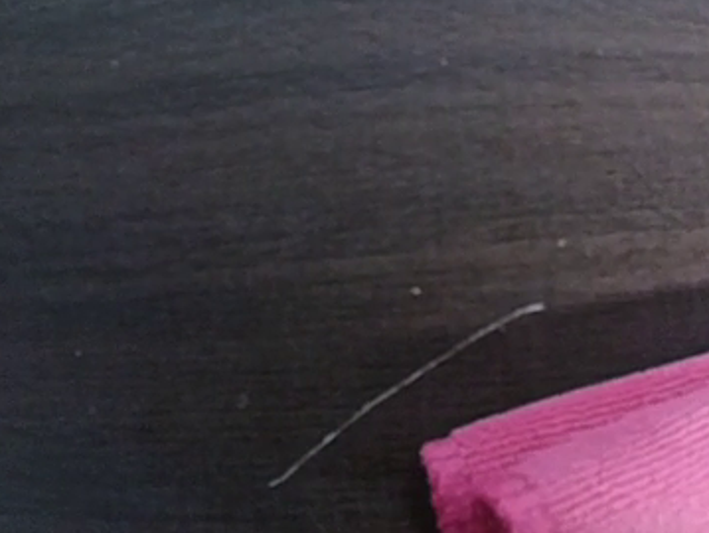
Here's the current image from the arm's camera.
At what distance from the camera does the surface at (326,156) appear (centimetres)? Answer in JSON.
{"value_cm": 11.6}

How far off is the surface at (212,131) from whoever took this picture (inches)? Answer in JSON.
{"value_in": 4.6}

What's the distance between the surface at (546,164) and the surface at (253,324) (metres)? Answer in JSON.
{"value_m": 0.059}

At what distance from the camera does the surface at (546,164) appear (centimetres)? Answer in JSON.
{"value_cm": 11.6}

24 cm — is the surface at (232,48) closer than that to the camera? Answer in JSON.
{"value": true}

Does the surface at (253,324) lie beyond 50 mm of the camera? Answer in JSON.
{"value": true}

